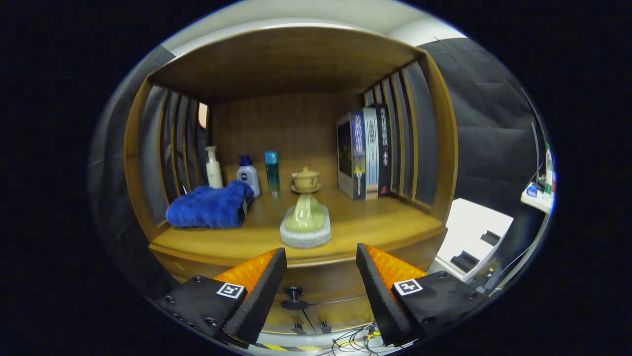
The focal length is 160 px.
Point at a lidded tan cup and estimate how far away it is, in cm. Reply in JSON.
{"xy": [305, 180], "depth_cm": 45.6}
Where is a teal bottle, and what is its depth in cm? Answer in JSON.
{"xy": [271, 172], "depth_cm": 44.4}
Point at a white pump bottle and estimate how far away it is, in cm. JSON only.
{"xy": [214, 168], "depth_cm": 40.3}
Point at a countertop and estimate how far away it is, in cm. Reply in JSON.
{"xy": [385, 225], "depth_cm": 26.0}
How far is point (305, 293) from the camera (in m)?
0.193
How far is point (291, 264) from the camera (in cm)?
18.1
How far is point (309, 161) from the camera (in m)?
0.530
